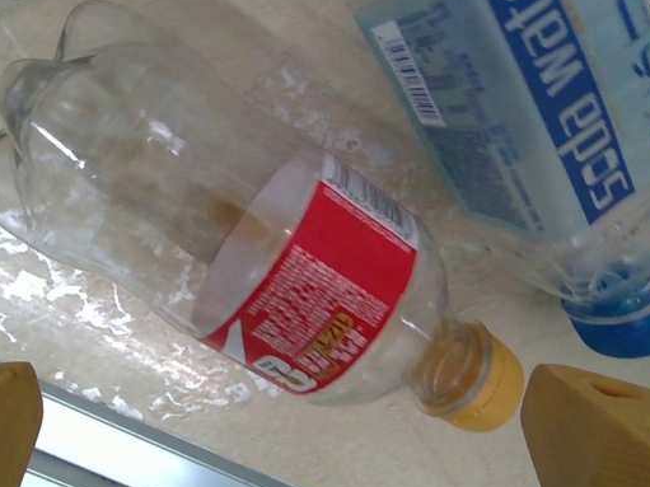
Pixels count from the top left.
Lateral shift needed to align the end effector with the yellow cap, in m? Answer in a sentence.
The left/right gap between the gripper fingers and the yellow cap measures 0.060 m to the right.
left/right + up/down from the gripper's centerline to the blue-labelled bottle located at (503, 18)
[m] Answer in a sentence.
You point straight at the blue-labelled bottle located at (503, 18) after moving 0.050 m to the right and 0.060 m up.
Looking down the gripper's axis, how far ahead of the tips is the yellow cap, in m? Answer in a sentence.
Projected onto the approach axis, the distance from the fingertips to the yellow cap comes to 0.034 m.
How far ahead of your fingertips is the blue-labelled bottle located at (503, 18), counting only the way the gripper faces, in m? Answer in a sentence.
Projected onto the approach axis, the distance from the fingertips to the blue-labelled bottle located at (503, 18) comes to 0.052 m.
